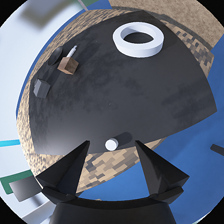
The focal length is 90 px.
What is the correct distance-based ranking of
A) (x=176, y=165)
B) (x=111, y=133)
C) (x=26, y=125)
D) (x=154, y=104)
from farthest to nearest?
(x=176, y=165) > (x=26, y=125) > (x=111, y=133) > (x=154, y=104)

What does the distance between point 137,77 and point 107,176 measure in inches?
8.22

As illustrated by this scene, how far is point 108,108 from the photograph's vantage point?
158 mm

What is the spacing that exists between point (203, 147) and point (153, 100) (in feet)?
4.451

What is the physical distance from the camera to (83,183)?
172mm

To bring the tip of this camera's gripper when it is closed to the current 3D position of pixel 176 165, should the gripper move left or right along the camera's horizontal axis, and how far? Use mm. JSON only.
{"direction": "right", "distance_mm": 823}

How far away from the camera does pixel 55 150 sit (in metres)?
0.203

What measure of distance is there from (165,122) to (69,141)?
20.8cm

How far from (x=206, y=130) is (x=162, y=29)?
130.5 cm

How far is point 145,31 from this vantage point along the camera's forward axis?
0.136 metres

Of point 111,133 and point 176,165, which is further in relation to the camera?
point 176,165

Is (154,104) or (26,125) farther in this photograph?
(26,125)

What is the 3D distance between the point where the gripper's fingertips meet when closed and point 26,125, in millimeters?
497

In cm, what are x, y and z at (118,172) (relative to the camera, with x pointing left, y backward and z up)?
(-1.3, -14.6, -12.2)

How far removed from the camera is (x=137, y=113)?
0.142 m

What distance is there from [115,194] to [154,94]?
1576 millimetres

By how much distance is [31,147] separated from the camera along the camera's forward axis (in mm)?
277

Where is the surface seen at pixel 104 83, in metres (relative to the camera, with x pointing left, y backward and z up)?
(0.014, -0.164, 0.056)

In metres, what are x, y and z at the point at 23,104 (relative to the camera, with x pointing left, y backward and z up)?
(0.552, -0.341, 0.046)

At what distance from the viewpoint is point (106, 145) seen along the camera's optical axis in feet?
0.467

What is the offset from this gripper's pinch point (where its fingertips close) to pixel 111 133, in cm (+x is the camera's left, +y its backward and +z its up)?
(0.2, -4.4, 0.2)

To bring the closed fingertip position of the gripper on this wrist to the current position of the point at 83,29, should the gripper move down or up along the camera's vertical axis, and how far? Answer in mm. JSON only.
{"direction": "up", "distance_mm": 355}

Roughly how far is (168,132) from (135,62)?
5.58 inches

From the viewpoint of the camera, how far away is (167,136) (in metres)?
0.123

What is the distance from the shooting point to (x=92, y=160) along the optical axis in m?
0.165

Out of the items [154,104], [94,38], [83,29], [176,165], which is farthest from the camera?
[176,165]
